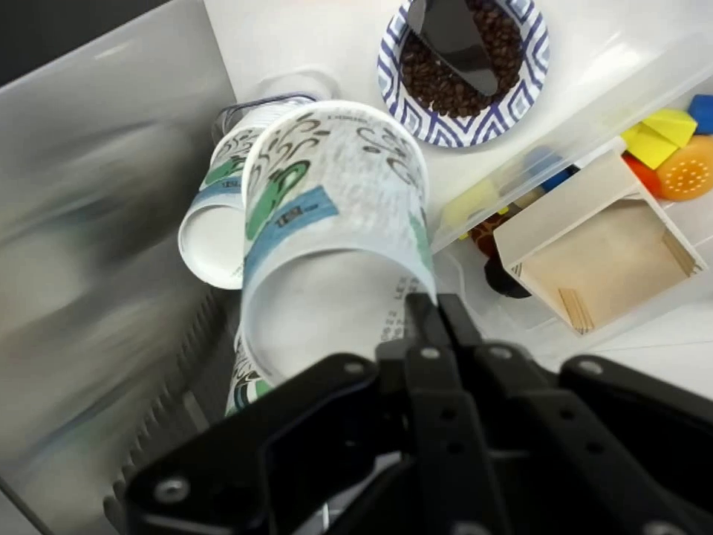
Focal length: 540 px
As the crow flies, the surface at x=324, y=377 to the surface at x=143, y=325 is 13 inches.
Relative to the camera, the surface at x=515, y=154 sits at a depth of 23 inches.
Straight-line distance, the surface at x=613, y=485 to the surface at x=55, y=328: 13 inches.
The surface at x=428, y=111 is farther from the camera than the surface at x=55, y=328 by 9 inches.
